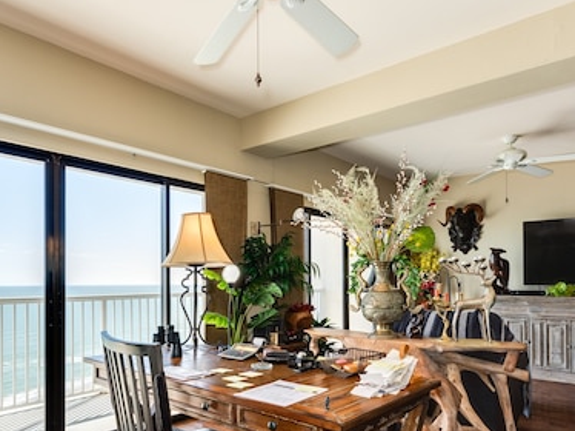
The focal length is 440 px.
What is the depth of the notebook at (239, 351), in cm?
243.0
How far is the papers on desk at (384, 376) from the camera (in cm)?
166.1
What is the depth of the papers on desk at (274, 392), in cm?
167.2
